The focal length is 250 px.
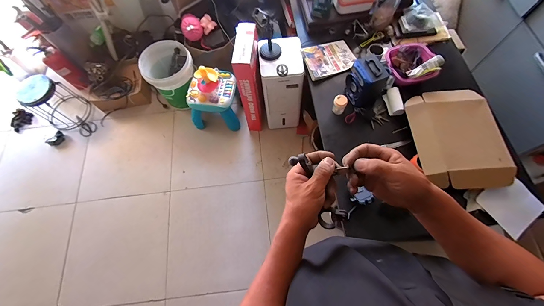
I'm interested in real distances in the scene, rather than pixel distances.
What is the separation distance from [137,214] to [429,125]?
161.1 centimetres

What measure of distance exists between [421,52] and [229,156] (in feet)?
3.96

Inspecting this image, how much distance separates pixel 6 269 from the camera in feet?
4.61

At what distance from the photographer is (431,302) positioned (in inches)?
9.13

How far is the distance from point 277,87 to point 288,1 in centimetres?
63.6

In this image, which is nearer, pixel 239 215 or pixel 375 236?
pixel 375 236

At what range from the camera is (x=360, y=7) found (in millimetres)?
1260

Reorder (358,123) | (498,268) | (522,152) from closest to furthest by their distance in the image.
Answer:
(498,268) < (358,123) < (522,152)

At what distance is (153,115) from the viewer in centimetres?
176.4

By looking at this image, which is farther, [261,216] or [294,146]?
[294,146]

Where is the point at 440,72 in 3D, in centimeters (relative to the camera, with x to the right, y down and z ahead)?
(76.2, -36.5, 110.6)

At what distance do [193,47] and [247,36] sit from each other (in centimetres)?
57.7

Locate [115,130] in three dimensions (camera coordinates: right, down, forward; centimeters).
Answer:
(-111.0, -15.9, 173.4)

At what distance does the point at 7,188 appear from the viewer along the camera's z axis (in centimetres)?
158.0

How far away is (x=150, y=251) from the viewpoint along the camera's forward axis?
1.40 meters

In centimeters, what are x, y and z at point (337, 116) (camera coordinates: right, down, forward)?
(30.6, -17.1, 113.7)

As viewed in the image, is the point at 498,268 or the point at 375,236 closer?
the point at 498,268

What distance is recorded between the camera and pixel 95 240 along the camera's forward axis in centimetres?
140.0

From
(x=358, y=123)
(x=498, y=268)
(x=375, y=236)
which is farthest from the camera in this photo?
(x=358, y=123)

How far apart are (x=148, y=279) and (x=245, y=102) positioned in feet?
3.66

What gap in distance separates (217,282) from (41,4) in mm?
1967

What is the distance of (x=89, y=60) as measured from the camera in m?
1.73

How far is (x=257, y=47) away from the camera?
1.25 metres
